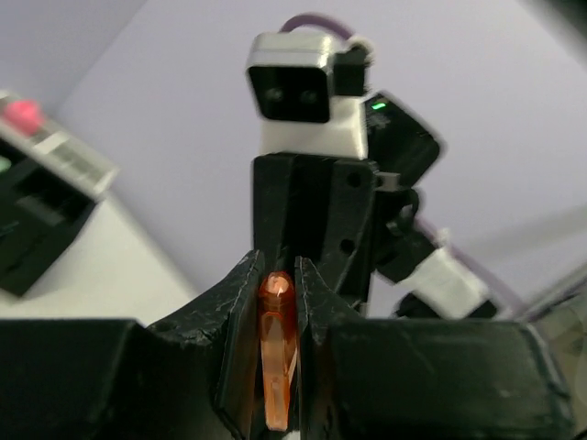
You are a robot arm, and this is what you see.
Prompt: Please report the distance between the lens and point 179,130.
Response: 791mm

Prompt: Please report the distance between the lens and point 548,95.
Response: 626mm

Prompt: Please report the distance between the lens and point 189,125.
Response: 784mm

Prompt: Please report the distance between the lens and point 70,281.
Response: 514mm

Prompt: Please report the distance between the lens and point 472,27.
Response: 636mm

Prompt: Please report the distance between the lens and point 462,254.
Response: 691mm

